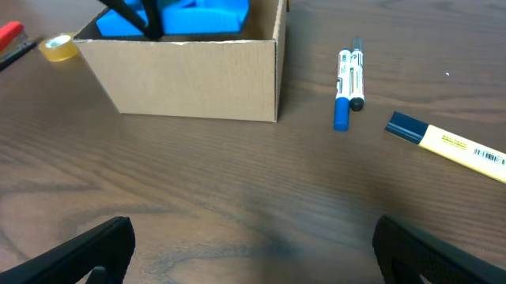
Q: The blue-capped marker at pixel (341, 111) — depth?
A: 0.269m
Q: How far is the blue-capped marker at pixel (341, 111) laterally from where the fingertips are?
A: 0.095m right
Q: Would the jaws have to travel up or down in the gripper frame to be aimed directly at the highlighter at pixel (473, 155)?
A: down
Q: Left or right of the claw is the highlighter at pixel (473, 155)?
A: right
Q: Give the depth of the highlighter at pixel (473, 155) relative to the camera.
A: 0.227m
